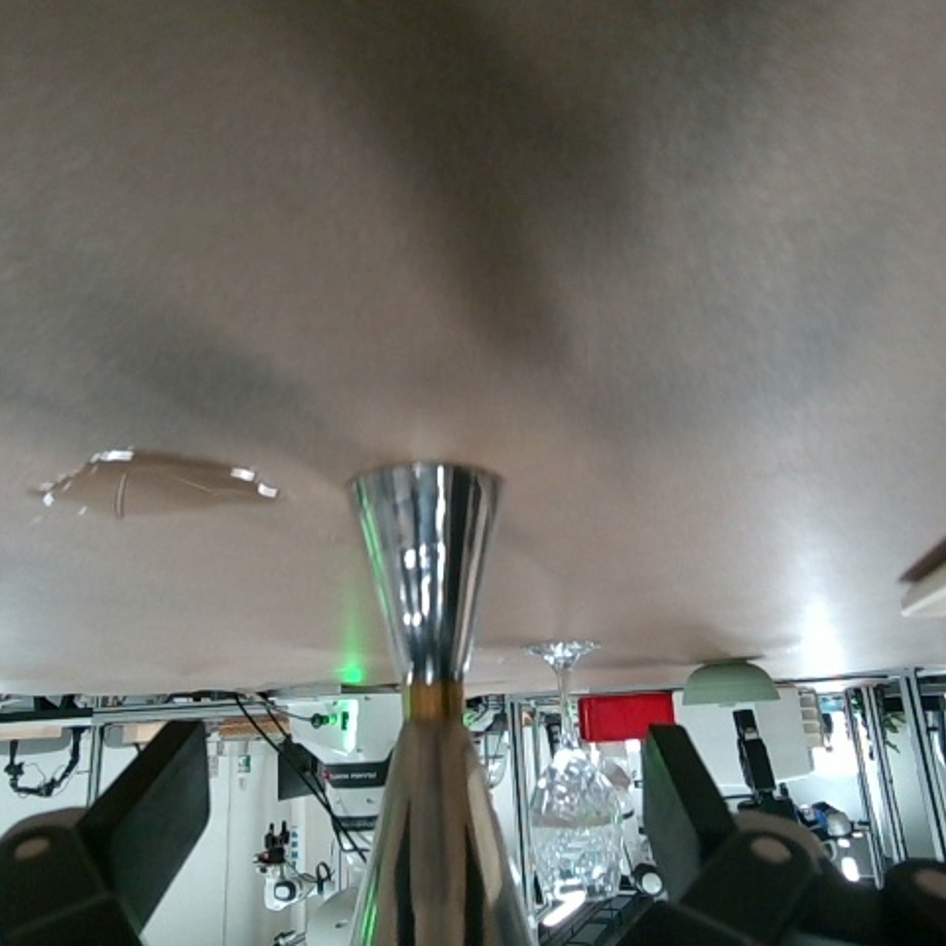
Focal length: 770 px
jaw tip to the jigger at pixel (424, 651) distance (millimetres):
27
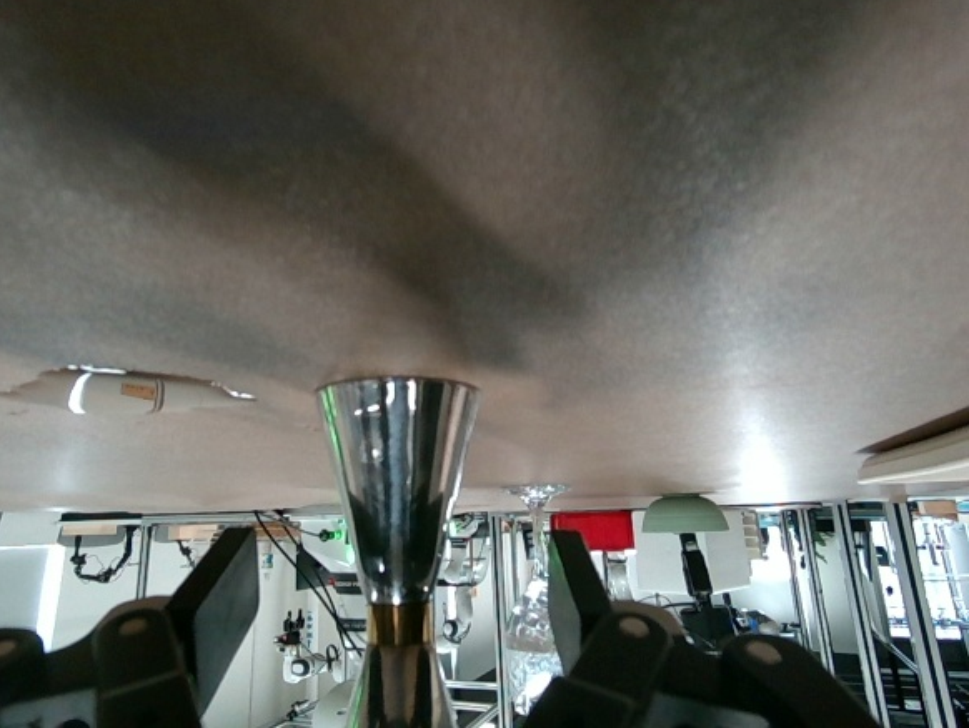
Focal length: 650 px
jaw tip to the jigger at pixel (400, 478) distance (millimetres):
39
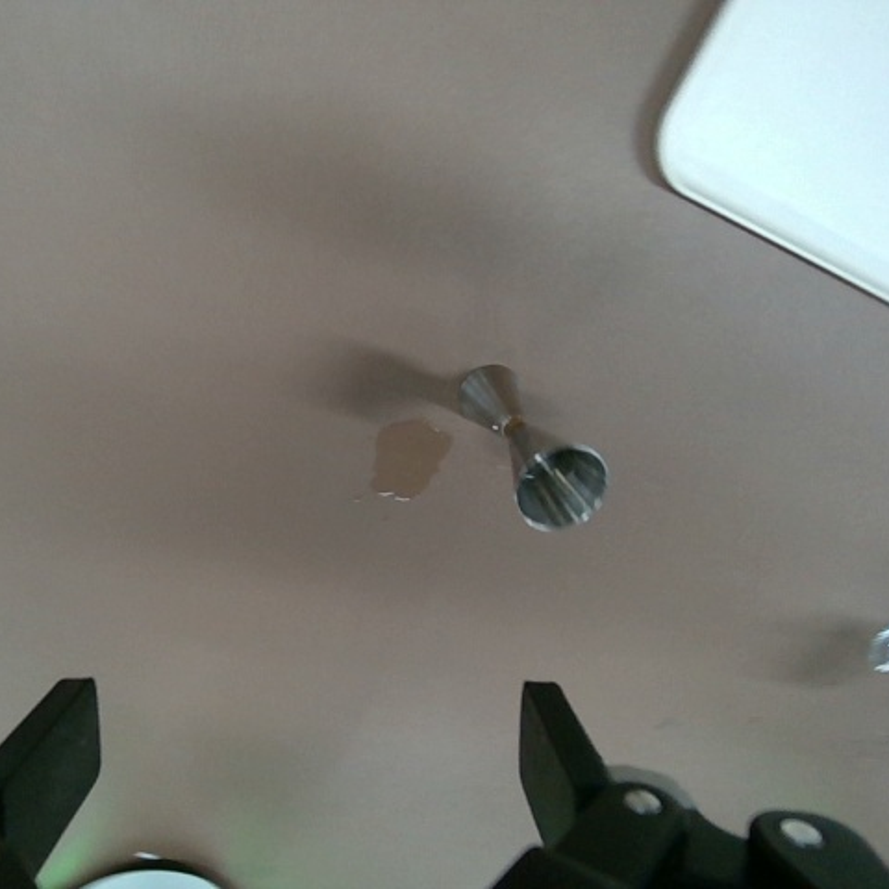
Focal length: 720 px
jaw tip to the jigger at pixel (560, 484) distance (millimetres):
234
